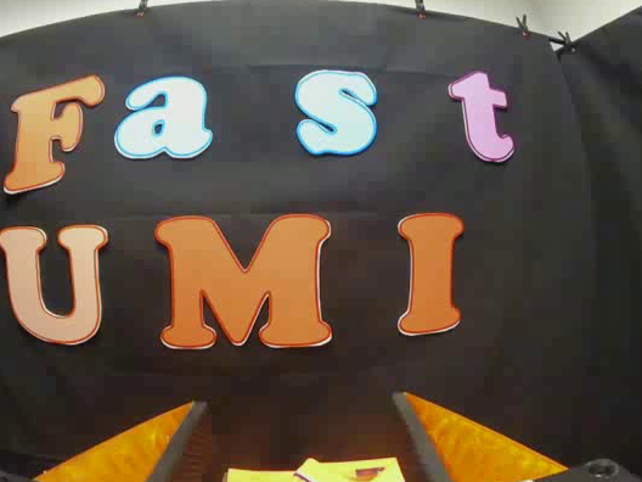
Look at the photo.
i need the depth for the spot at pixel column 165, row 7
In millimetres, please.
948 mm
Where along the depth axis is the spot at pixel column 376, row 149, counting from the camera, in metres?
0.956 m
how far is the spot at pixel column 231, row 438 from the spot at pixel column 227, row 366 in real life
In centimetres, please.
21.3 cm
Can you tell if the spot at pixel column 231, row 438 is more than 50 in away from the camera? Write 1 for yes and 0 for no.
0
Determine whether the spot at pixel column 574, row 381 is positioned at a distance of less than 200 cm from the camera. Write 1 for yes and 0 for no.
1
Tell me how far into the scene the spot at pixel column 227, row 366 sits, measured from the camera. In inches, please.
32.5 in
